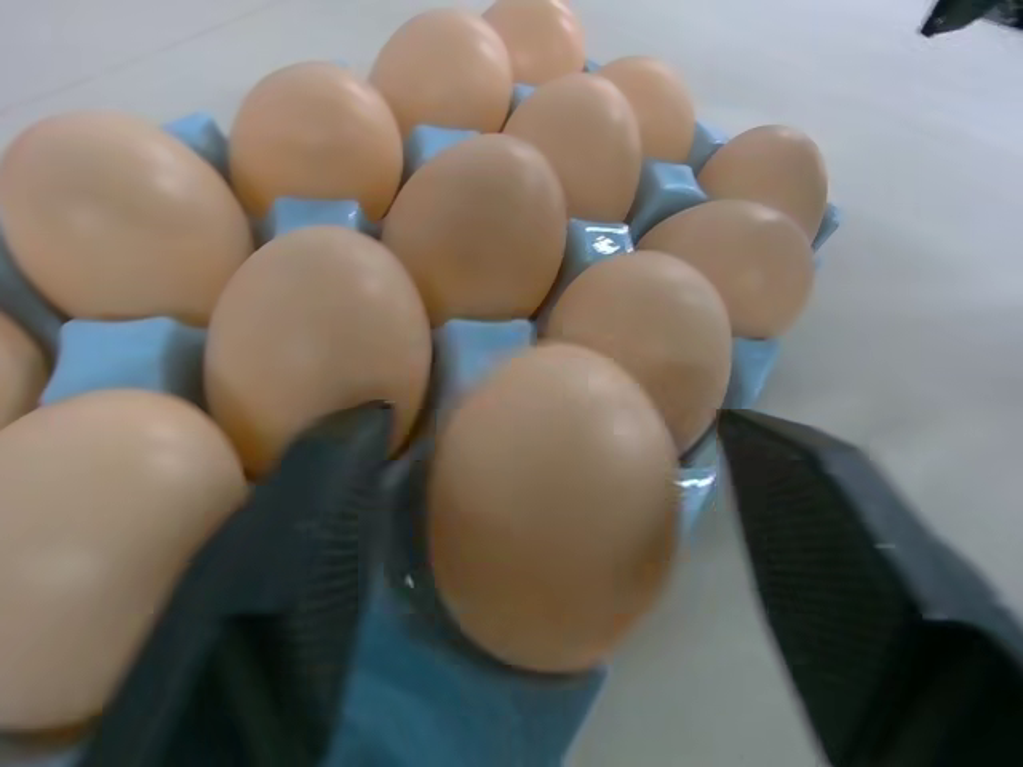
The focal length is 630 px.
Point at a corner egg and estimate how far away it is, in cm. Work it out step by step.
Location: (317, 326)
Edge pixels: (205, 367), (428, 322)
Span in pixels = sqrt((428 - 205)^2 + (367 - 322)^2) = 227 px
Physical span ≈ 3.8 cm
Distance = focal length * physical span / span in pixels = 630 * 3.8 / 227 = 10.5 cm
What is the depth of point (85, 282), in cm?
10.7
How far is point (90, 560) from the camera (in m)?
0.07
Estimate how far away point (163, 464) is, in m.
0.08
